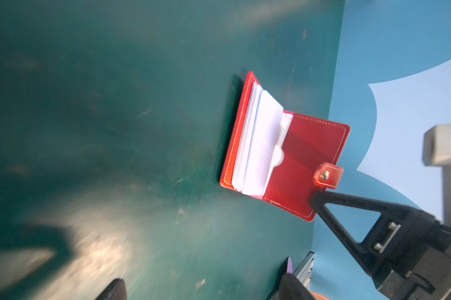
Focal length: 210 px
The wallet located at column 280, row 146 right of the gripper? Write 1 for yes and 0 for no.
1
How far ahead along the tool axis is the wallet located at column 280, row 146 from the TCP?
150 mm or so.
